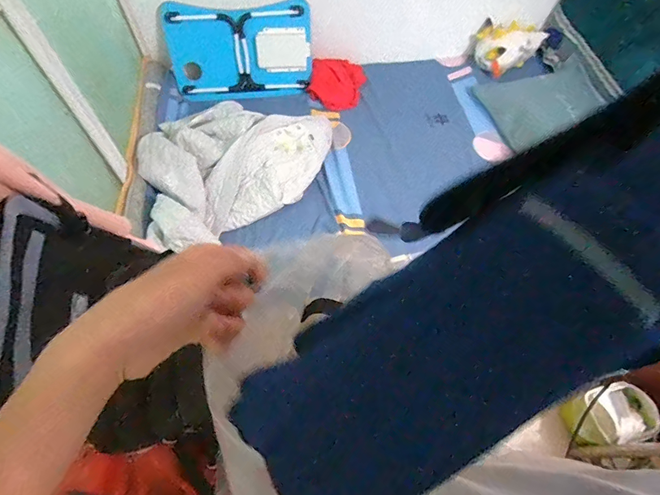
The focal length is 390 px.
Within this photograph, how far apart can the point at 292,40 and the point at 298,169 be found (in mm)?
639

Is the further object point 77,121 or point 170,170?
point 170,170

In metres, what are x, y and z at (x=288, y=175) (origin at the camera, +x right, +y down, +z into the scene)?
(-0.155, -0.270, 1.450)

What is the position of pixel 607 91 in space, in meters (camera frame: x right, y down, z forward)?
(1.160, -0.654, 1.615)

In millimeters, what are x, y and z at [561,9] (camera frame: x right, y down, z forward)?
(997, -1027, 1656)

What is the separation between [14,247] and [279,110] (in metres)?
1.53

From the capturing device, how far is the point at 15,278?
1.569 ft

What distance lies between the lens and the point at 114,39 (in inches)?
54.41

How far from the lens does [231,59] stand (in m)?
1.69

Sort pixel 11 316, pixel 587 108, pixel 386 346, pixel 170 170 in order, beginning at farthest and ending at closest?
pixel 587 108
pixel 170 170
pixel 11 316
pixel 386 346

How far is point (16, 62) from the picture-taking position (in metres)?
0.87

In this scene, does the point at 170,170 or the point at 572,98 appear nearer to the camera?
the point at 170,170

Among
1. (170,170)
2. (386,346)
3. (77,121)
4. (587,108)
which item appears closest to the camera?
(386,346)

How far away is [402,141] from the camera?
67.74 inches

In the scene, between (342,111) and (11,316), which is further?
(342,111)

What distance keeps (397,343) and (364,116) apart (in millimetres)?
1665

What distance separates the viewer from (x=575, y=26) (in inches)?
67.79

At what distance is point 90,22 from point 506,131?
165.5cm

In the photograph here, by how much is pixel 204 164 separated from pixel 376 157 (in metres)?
0.71

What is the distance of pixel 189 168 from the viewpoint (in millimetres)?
1390

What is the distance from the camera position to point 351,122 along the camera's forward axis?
5.640 ft

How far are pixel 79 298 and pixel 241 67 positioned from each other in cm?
144.5

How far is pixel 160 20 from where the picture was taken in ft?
5.10
